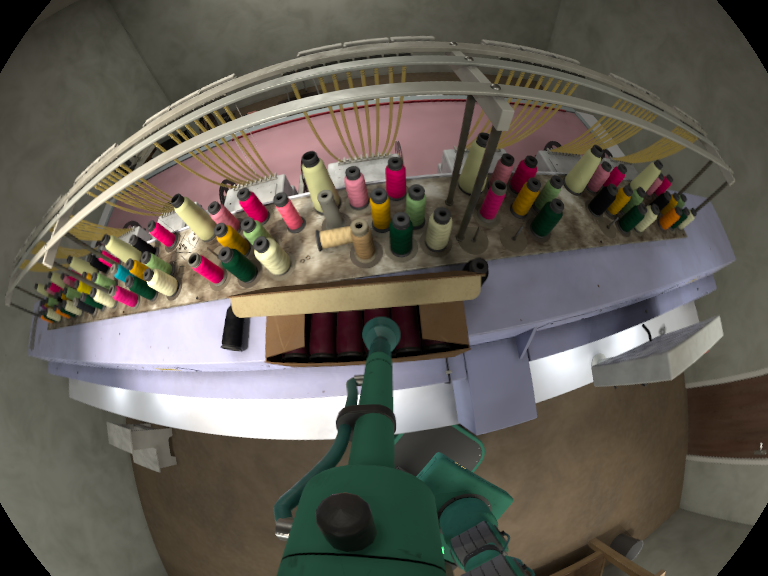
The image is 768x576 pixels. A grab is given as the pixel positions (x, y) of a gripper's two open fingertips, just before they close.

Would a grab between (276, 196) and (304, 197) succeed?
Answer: No

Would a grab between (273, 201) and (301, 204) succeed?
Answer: Yes

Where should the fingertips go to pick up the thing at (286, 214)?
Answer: [[269, 210], [302, 203]]

